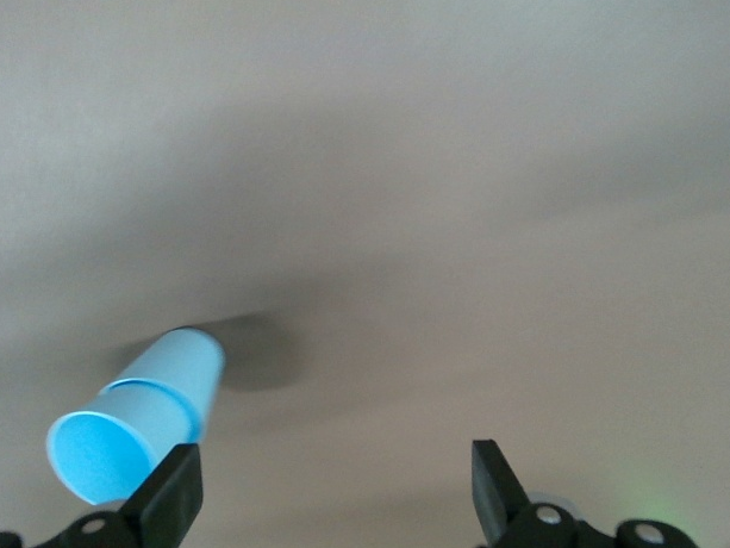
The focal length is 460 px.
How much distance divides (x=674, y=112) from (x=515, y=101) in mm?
106

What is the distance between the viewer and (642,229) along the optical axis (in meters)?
0.337

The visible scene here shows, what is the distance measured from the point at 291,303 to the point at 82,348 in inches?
7.82

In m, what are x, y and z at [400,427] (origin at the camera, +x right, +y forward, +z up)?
(0.034, 0.435, -0.145)

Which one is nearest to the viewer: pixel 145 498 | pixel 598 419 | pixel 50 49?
pixel 145 498

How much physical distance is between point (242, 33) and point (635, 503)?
552 mm

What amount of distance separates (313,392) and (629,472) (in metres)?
0.318

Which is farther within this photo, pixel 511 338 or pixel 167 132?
pixel 511 338

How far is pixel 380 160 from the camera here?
32.9 cm

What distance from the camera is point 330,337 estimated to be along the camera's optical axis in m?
0.397

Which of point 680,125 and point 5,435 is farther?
point 5,435

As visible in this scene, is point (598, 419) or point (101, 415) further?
point (598, 419)

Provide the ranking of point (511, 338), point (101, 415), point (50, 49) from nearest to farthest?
point (101, 415) → point (50, 49) → point (511, 338)

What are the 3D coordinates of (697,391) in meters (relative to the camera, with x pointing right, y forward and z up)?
(0.292, 0.396, -0.103)

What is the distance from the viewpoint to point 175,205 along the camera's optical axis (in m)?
0.353

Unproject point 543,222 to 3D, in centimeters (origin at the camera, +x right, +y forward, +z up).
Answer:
(13.3, 34.0, 3.8)

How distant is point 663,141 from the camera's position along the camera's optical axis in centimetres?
31.0

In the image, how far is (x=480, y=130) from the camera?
31.5 centimetres

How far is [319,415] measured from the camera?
0.435 metres

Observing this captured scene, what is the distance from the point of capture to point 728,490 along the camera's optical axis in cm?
44.4

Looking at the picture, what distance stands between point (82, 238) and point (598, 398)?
0.458m

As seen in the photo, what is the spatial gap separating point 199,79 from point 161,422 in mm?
224

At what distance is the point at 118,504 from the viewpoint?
256 mm
